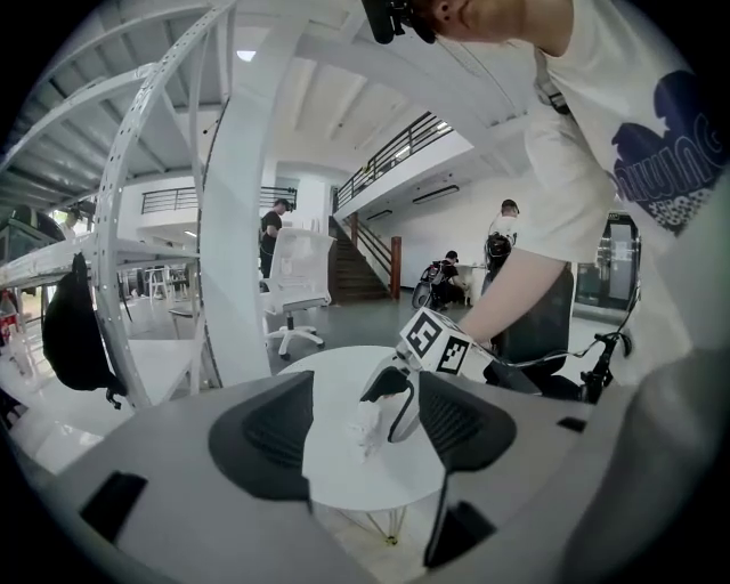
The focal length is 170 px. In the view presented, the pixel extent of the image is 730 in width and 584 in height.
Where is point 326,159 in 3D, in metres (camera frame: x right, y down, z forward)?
(-1.284, -4.207, 4.600)

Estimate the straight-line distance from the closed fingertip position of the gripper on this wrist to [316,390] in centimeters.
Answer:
35.2

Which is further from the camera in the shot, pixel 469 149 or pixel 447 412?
pixel 469 149

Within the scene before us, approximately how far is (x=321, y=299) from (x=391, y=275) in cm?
230.8

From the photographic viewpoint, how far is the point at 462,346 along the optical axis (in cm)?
20.6

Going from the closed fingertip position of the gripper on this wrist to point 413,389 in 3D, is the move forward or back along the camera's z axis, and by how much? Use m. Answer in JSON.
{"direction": "forward", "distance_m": 0.115}

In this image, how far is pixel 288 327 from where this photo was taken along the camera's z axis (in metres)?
1.311

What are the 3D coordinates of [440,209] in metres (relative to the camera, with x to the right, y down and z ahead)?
(1.647, -1.837, 3.464)

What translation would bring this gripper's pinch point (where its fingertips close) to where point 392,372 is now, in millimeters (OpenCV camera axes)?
(36, 87, 168)

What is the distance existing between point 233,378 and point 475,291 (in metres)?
3.426

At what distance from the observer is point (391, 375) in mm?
280

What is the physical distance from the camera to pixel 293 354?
118.2 centimetres

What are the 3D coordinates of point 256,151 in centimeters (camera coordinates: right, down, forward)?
(-46.3, -58.6, 52.3)

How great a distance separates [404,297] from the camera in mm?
3626

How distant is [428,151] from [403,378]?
3353 millimetres

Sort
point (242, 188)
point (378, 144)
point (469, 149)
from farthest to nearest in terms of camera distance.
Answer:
point (378, 144) > point (469, 149) > point (242, 188)

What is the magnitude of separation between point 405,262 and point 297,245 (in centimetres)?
381.3

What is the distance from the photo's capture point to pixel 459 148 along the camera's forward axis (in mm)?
1844

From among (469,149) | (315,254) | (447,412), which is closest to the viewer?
(447,412)

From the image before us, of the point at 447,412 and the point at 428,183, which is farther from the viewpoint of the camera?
the point at 428,183

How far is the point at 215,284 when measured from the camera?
0.544 metres

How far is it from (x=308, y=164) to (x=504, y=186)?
529.5 cm

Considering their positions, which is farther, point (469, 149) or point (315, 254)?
point (469, 149)

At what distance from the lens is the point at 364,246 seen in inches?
190.61

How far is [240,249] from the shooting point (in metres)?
0.576

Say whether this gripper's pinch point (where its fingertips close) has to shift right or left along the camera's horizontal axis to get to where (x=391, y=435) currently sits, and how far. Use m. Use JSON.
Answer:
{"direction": "right", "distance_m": 0.027}

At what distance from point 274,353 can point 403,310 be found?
1938mm
